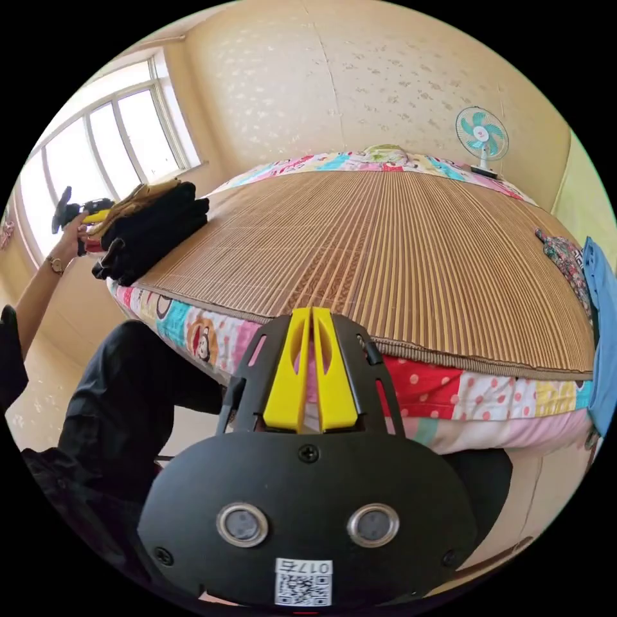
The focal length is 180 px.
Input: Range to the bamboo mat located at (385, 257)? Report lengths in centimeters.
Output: 23.6
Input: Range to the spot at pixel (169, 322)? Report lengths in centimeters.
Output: 25.8
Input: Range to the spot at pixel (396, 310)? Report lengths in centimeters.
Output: 17.7
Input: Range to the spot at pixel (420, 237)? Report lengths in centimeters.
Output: 25.8
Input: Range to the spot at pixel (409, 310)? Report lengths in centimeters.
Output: 17.4
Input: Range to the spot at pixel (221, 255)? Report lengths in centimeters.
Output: 33.3
